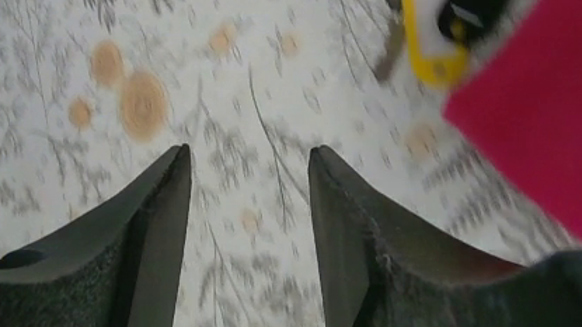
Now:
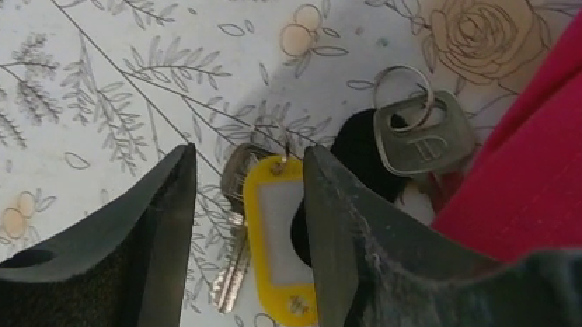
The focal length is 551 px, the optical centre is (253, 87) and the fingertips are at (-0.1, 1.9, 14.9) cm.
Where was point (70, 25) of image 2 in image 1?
out of view
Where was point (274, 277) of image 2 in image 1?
[422, 52]
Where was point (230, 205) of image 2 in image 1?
[390, 10]
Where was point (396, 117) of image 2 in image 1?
out of view
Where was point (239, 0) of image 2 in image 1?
out of view
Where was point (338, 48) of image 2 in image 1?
out of view
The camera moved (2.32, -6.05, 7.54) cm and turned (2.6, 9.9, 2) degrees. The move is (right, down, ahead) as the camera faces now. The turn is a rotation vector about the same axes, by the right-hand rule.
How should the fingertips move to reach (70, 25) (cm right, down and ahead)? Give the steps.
Match in image 1: out of view, so can't triangulate
Estimated depth: about 20.2 cm
Right of the camera = (x - centre x) * depth / focal length = (70 - 253) * 20.2 / 551 = -6.7 cm
Down from the camera = (y - centre y) * depth / focal length = (25 - 87) * 20.2 / 551 = -2.3 cm
Offset = (right, down, depth) - fingertips = (-6.7, -2.3, 20.2) - (-0.1, 1.9, 14.9) = (-6.6, -4.2, 5.3) cm
If I closed now, would that point be between the fingertips? no
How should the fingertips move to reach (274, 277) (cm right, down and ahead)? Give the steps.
Match in image 1: (422, 52)
Lens distortion: small
Corrected for the turn = (422, 52) rotated by (-2.6, -9.9, -2) degrees = (321, 74)
Disparity in y = 74 - 277 = -203 px
Pixels from centre = 74 - 87 = -13 px
Depth = (focal length * move down - pixels from centre * move ahead) / disparity = (551 * (-6.05) - (-13) * 7.54) / (-203) = (-3333.55 - (-98.02)) / (-203) = -3235.53 / (-203) = 15.9 cm
Right of the camera = (x - centre x) * depth / focal length = (274 - 253) * 15.9 / 551 = 0.6 cm
Down from the camera = (y - centre y) * depth / focal length = (277 - 87) * 15.9 / 551 = 5.5 cm
Offset = (right, down, depth) - fingertips = (0.6, 5.5, 15.9) - (-0.1, 1.9, 14.9) = (0.7, 3.6, 1.0) cm
If I closed now, would that point be between the fingertips? no
